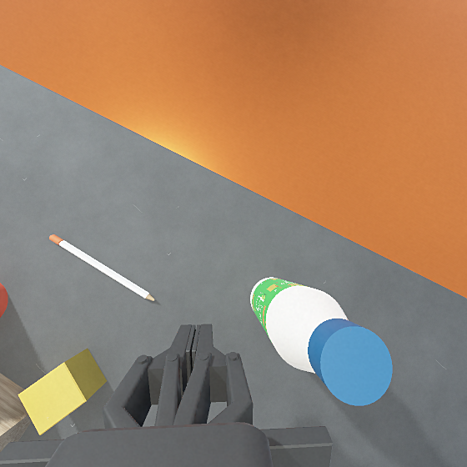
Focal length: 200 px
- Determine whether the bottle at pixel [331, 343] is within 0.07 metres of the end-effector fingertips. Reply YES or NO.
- NO.
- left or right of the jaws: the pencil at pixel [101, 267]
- Left.
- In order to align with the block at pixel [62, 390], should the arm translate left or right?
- Left.
